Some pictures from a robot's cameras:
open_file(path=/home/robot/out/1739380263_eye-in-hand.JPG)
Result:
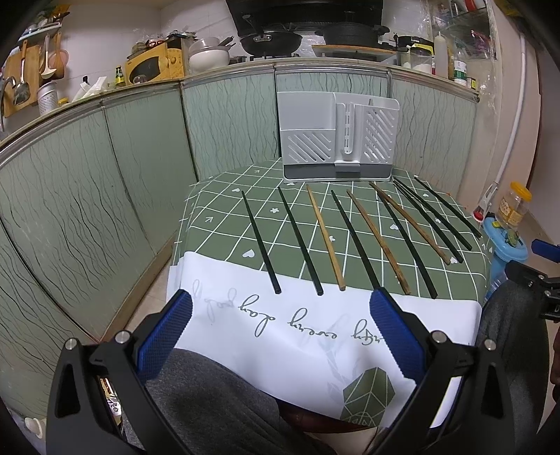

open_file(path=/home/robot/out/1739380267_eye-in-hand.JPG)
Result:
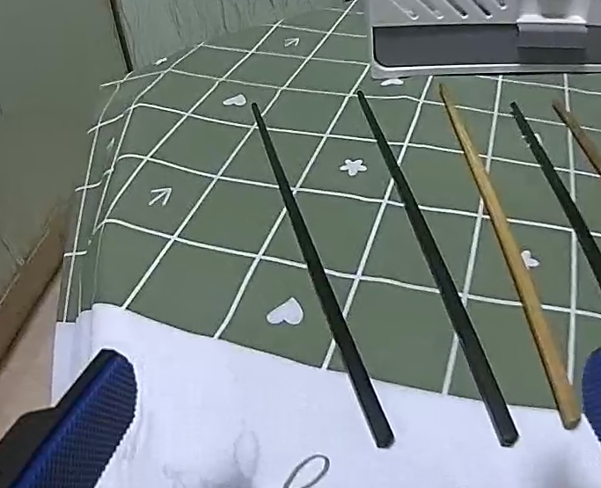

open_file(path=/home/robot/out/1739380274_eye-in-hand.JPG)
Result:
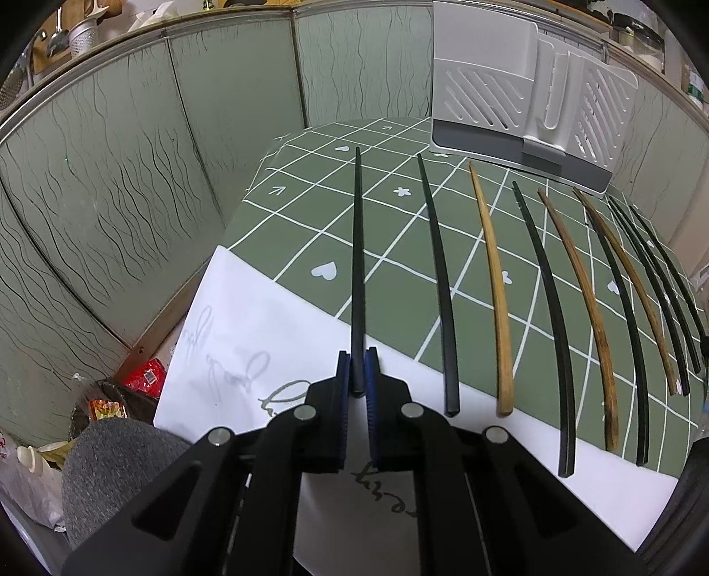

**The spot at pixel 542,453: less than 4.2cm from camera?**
Nope

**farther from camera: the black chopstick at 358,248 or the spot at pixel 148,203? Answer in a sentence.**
The more distant is the spot at pixel 148,203.

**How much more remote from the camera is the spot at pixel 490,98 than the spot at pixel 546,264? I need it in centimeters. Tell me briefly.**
Close to 4.1cm.

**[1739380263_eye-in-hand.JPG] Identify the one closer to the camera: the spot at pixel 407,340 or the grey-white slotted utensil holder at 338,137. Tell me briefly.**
The spot at pixel 407,340, it seems.

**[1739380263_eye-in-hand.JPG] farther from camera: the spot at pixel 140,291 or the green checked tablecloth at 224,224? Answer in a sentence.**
It would be the spot at pixel 140,291.

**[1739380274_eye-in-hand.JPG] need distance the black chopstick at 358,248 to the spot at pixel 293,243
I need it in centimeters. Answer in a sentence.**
It's about 4.6cm.

